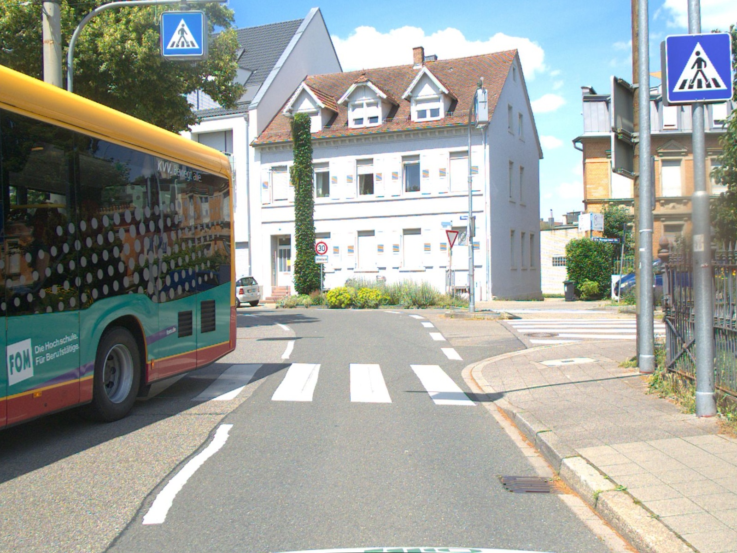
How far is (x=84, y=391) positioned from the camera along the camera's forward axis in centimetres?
705

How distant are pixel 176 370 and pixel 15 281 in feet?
9.60

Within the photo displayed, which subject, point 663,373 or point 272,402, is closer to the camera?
point 272,402

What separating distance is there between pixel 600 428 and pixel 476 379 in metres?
4.20

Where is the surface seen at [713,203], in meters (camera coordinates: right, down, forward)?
(4.90, -0.98, 10.45)

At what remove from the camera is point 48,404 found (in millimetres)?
6477

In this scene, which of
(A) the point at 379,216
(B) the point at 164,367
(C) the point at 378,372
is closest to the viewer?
(B) the point at 164,367

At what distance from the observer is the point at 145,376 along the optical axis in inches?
329

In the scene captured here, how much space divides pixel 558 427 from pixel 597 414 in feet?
2.06

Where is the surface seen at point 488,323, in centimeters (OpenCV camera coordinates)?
(315, 117, 1943)

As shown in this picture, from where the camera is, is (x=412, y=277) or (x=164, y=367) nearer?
(x=164, y=367)

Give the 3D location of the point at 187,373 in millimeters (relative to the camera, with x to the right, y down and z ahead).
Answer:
(-2234, 1134, 9224)

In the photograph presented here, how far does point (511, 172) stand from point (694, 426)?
117ft

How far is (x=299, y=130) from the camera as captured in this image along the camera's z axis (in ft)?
114

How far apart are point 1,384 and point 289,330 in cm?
1262

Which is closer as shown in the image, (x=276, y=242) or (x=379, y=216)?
(x=379, y=216)

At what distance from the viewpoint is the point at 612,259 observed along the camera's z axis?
125 feet

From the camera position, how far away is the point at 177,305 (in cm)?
890

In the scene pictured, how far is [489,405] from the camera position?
9.00 m

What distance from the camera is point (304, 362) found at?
12391mm

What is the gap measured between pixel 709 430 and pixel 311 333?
479 inches

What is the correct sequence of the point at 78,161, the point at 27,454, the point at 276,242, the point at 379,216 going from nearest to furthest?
the point at 27,454, the point at 78,161, the point at 379,216, the point at 276,242

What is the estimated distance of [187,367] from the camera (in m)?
9.19
